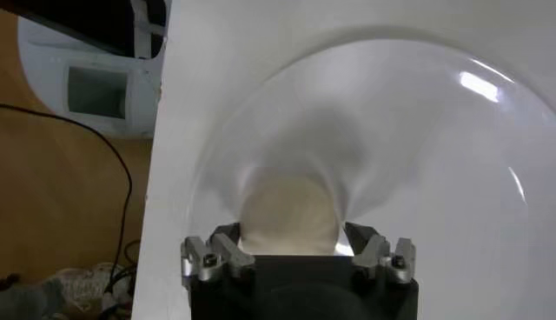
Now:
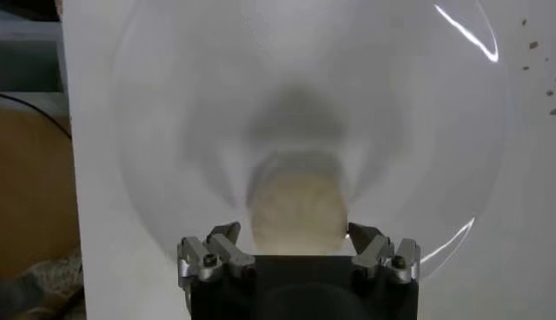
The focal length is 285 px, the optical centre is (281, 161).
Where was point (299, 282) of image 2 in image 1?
on the gripper
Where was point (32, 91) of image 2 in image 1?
[96, 114]
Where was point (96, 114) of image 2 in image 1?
[170, 193]
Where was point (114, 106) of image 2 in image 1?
[191, 197]
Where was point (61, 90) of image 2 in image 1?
[123, 117]
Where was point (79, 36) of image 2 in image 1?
[169, 120]
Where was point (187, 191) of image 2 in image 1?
hidden
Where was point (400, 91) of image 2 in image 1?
[474, 216]
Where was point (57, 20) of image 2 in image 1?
[131, 55]
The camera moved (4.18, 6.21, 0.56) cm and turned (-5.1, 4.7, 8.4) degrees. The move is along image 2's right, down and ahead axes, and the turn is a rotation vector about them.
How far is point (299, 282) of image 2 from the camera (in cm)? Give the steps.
Match in image 1: it moves with the camera, so can't triangulate
Estimated depth ≈ 14.3 cm
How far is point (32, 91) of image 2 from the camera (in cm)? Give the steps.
Match in image 1: (96, 114)
Lens distortion: small
With the camera's turn undone = (96, 114) rotated by (5.1, -4.7, -8.4) degrees = (50, 116)
Shift in y = 116 − 91 = 25 px
Pixels from centre = 116 − 161 = -45 px
Depth = (focal length × move down − pixels from centre × move ahead) / shift = (285 × 6.21 − (-45) × 0.56) / 25 = (1769.85 − (-25.2)) / 25 = 1795.05 / 25 = 71.8 cm
